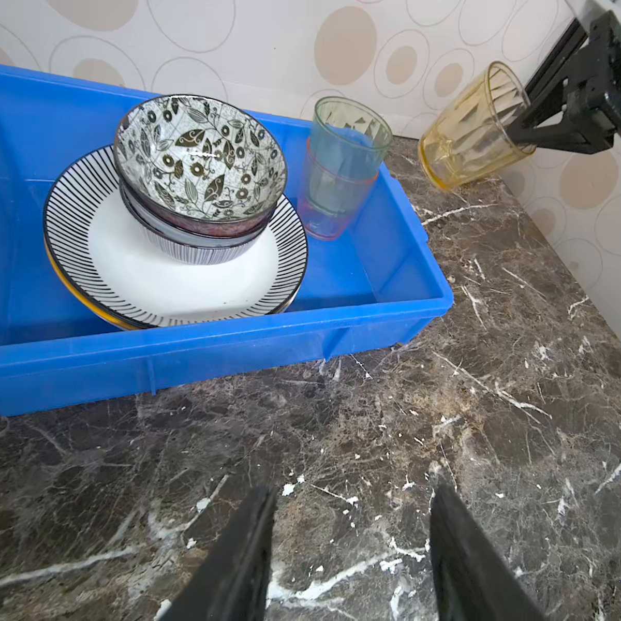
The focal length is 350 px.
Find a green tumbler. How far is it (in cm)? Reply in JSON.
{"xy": [344, 144], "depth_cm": 33.3}
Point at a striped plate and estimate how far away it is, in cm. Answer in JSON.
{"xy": [179, 279], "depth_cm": 30.2}
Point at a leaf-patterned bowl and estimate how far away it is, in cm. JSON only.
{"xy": [201, 154], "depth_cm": 30.1}
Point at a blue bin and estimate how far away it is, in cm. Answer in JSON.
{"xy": [127, 370], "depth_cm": 23.1}
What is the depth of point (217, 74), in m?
0.512
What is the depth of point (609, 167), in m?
0.647
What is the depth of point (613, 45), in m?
0.257
